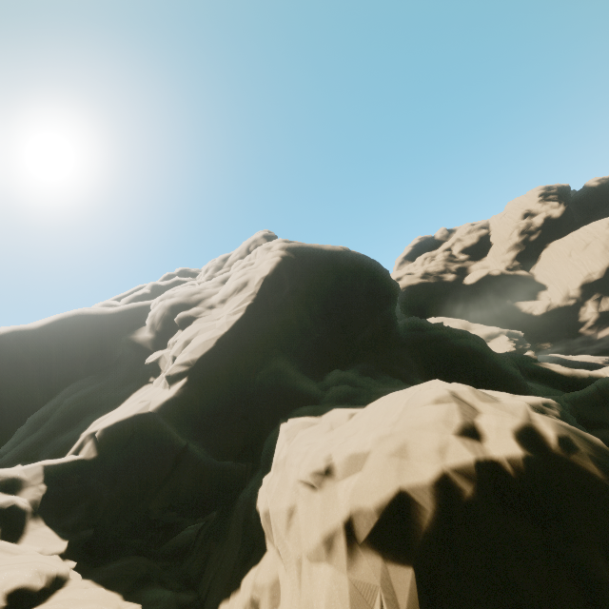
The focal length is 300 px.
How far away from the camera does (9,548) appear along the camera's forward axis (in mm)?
7473

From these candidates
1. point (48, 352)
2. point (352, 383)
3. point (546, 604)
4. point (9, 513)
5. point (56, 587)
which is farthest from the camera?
point (48, 352)

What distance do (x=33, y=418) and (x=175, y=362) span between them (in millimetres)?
10364

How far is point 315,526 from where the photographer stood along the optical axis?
6.25 metres

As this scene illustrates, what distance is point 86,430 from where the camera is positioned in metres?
13.7

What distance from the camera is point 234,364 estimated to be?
1466 cm

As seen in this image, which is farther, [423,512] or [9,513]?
[9,513]

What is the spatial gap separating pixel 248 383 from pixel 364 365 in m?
6.86

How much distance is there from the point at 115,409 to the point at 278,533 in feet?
38.0

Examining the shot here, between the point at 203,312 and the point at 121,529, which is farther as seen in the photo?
the point at 203,312

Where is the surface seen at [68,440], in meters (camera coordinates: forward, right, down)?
(13.64, -10.55, 6.07)

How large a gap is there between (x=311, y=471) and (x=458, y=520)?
124 inches

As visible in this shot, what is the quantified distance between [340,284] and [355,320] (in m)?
3.03

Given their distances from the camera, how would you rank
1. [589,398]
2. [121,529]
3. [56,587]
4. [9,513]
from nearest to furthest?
[56,587], [9,513], [121,529], [589,398]

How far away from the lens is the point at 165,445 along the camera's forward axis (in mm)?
12492

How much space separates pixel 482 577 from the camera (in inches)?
200

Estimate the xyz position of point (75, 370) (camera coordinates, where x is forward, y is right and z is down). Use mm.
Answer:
(22797, -17133, 4951)

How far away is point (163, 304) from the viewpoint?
23656 mm

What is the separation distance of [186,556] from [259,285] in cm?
1355

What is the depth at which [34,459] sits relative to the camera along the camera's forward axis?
44.0ft

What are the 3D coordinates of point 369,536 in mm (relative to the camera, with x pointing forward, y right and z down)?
(5809, 1243, 4420)

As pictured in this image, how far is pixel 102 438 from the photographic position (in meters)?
12.6

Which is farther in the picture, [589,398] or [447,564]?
[589,398]
